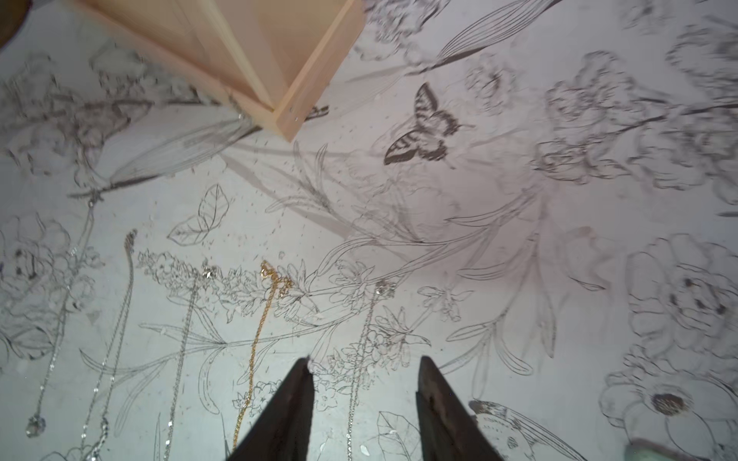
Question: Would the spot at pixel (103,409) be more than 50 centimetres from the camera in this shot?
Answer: No

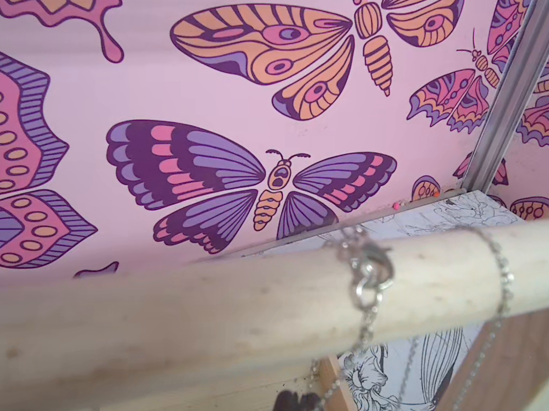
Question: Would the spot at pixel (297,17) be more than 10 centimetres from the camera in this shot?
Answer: Yes

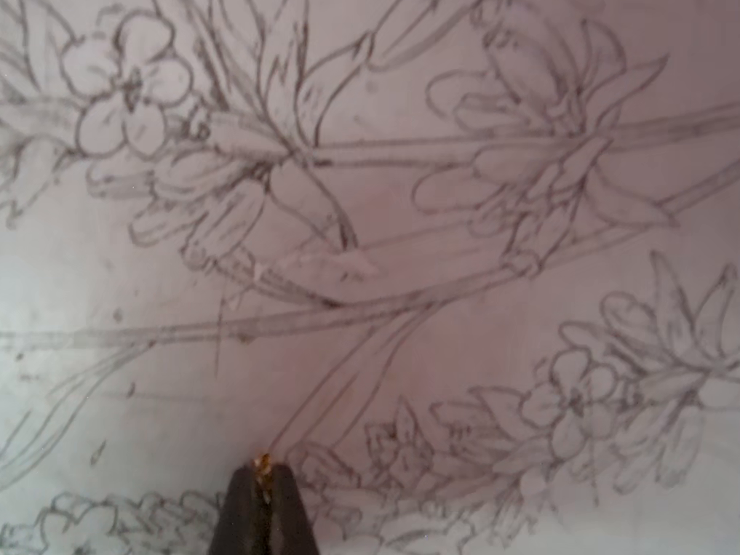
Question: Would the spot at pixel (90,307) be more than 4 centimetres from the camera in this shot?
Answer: Yes

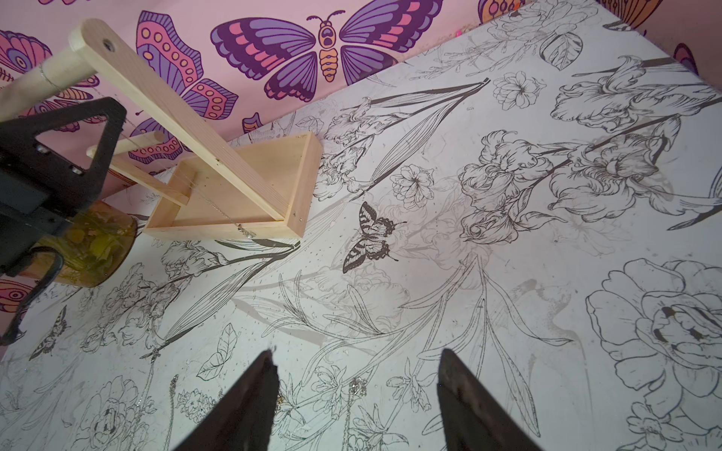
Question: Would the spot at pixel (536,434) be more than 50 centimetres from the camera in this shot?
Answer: No

